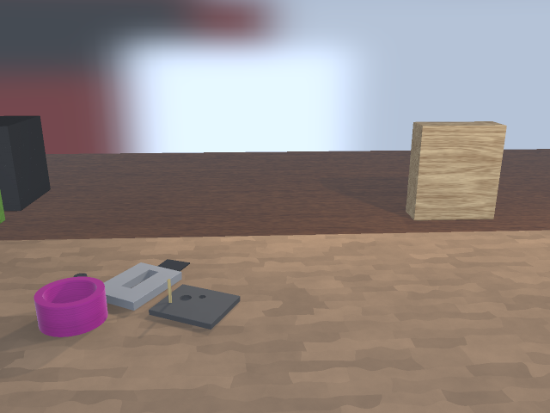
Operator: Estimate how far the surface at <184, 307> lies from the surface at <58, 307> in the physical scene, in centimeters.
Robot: 18 cm
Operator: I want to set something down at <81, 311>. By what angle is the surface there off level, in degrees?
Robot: 90 deg
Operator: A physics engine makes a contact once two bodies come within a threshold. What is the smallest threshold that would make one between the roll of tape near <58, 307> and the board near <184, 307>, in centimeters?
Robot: 6 cm
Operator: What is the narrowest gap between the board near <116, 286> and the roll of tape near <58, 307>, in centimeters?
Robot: 1 cm
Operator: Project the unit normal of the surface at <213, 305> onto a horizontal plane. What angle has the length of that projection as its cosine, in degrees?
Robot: 90 deg
